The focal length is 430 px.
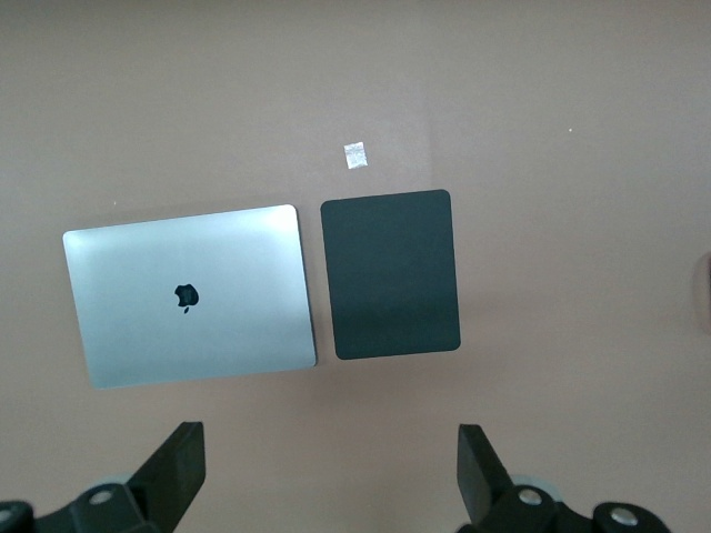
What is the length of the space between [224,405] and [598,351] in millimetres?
497

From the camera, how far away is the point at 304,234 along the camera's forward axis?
545 millimetres

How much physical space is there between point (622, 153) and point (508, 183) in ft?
0.47

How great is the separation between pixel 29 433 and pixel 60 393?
0.247 feet

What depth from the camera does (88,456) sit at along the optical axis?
23.21 inches

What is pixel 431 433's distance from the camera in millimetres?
574

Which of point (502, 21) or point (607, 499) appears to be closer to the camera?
point (502, 21)

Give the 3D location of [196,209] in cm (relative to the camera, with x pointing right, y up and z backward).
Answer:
(-20.6, 7.9, -54.4)

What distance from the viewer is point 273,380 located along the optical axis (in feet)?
1.87

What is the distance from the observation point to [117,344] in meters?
0.56

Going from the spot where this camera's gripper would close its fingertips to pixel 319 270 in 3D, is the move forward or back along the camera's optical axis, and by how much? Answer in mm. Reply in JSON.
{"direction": "forward", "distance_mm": 386}

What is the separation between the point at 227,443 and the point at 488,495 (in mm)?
544

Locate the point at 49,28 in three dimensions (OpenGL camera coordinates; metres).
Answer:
(-0.376, 0.296, -0.520)

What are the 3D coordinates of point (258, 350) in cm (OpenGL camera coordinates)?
(-13.0, -10.2, -55.4)

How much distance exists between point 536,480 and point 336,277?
38.6 centimetres

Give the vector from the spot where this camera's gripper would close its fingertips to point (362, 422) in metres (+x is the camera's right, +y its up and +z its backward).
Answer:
(0.015, -0.140, -0.410)

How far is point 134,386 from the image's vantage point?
57.5 cm

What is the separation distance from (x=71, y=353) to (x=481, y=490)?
61.9 centimetres

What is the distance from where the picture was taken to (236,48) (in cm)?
51.8

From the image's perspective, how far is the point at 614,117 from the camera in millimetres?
519

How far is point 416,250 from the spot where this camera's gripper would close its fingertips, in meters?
0.40

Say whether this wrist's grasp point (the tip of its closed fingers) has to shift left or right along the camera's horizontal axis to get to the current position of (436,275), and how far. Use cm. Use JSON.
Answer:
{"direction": "right", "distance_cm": 10.8}

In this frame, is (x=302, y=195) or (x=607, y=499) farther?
(x=607, y=499)

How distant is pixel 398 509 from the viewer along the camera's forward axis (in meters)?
0.59

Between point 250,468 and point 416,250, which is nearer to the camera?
point 416,250
